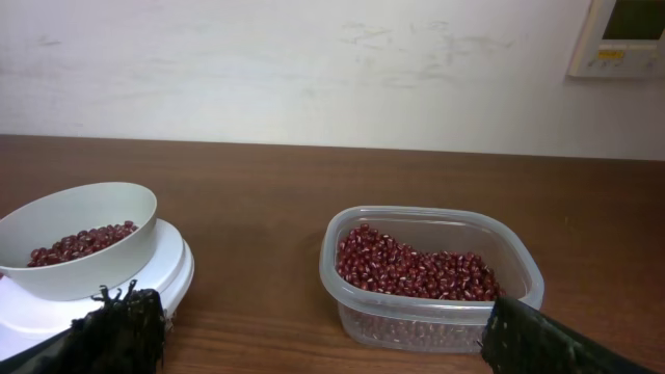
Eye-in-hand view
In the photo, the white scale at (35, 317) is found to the left of the gripper.
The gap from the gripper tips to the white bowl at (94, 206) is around 32.6 cm.
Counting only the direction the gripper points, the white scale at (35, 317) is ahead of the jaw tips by 11.4 cm.
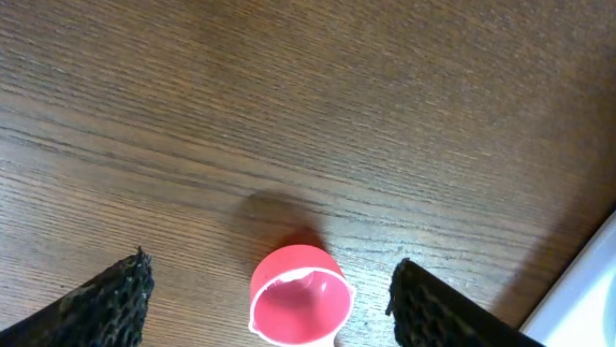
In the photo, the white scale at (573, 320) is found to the right of the gripper.
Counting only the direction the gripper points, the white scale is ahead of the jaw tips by 5.0 cm.
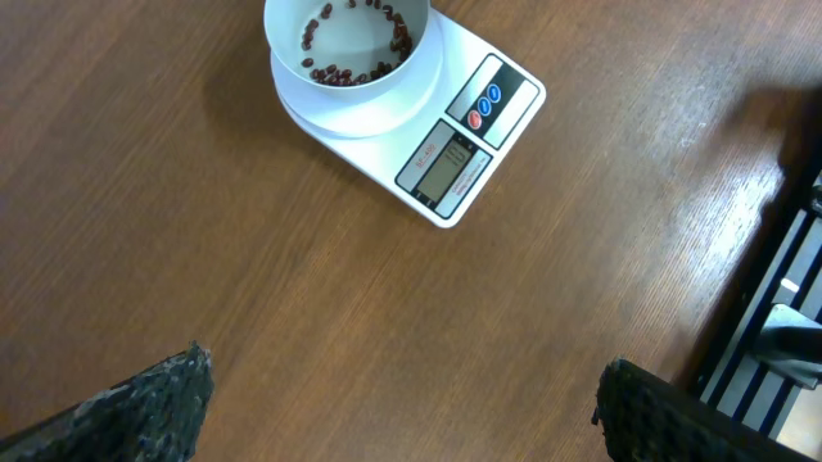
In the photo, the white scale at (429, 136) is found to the right of the gripper.
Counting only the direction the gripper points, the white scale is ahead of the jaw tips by 27.6 cm.
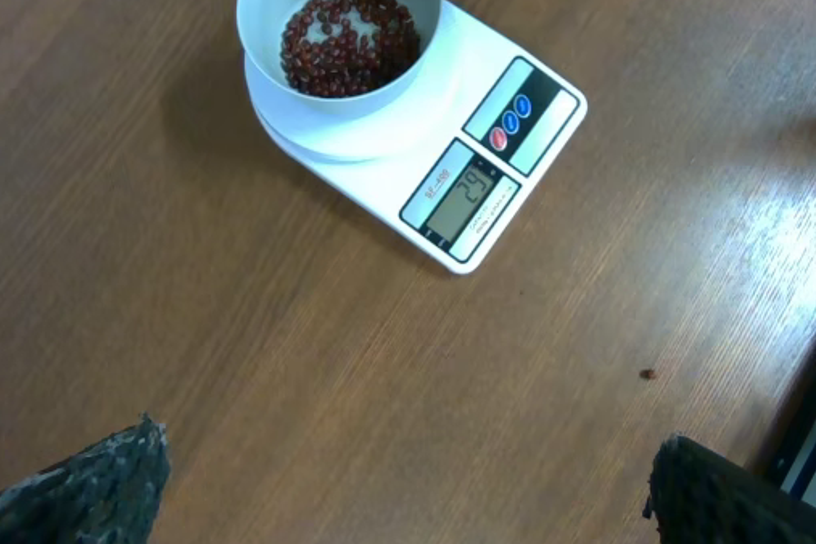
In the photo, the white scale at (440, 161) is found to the right of the gripper.
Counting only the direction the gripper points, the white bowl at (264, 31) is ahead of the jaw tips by 28.9 cm.
